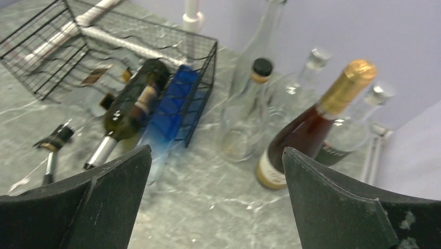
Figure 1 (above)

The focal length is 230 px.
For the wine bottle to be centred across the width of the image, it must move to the left.
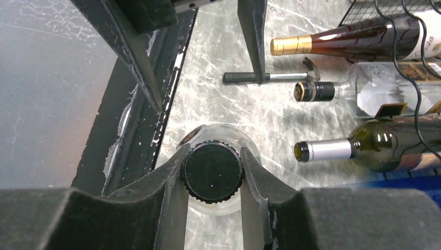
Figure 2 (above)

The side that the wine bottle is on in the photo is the right.
